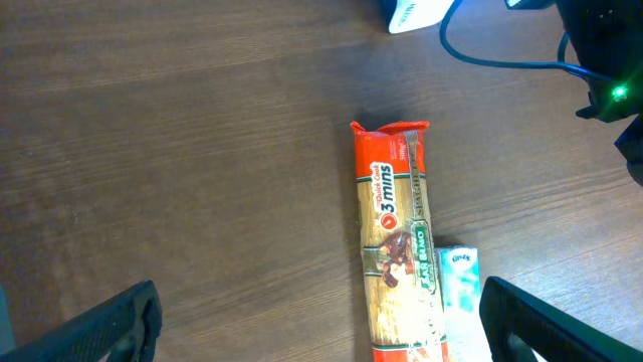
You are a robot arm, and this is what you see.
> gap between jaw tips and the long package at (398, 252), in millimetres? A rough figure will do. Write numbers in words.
two hundred seventy-three millimetres
